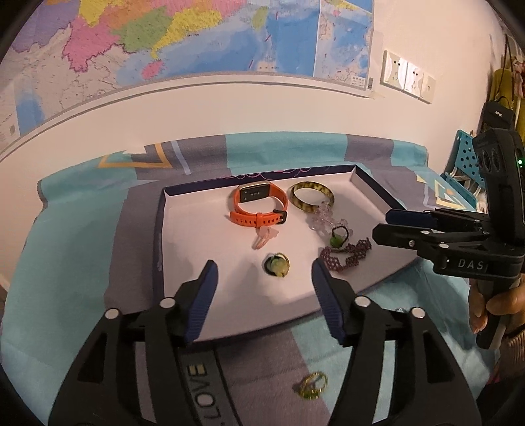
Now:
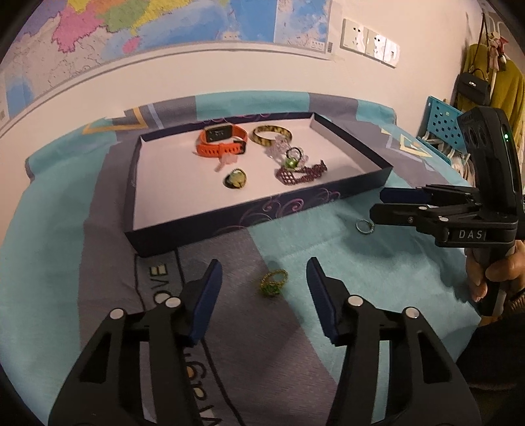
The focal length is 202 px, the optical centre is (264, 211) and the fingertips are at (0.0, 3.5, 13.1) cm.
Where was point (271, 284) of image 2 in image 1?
[312, 389]
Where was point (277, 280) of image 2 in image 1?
[318, 385]
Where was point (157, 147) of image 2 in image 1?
[184, 204]
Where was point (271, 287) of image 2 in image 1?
[312, 392]
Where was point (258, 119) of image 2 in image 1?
[297, 174]
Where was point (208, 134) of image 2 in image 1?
[242, 194]
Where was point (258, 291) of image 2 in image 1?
[298, 396]
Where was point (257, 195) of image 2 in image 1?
[300, 287]
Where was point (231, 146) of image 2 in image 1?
[270, 217]
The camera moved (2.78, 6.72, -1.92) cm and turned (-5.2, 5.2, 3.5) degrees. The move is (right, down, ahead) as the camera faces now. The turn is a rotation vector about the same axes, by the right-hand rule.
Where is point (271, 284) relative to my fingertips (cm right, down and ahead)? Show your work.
Same point in image 1: (312, 389)
Lens distortion: too large to triangulate
Estimated depth ≈ 13.1 cm
Right of the camera ≈ 0.5 cm
Down from the camera ≈ 5.0 cm
From the fingertips = (right, down, depth) - fingertips = (0.5, 5.0, 13.1) - (0.0, 3.5, 13.1) = (0.5, 1.5, 0.0) cm
Between the fingers? maybe
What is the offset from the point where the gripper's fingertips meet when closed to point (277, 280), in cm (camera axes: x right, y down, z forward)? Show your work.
Same point in image 1: (318, 385)
Lens distortion: too large to triangulate
Estimated depth ≈ 14.1 cm
Right of the camera ≈ 1.0 cm
Down from the camera ≈ 5.1 cm
From the fingertips = (right, down, depth) - fingertips = (1.0, 5.1, 14.1) - (0.0, 3.5, 13.1) = (1.0, 1.6, 1.0) cm
Between the fingers? maybe
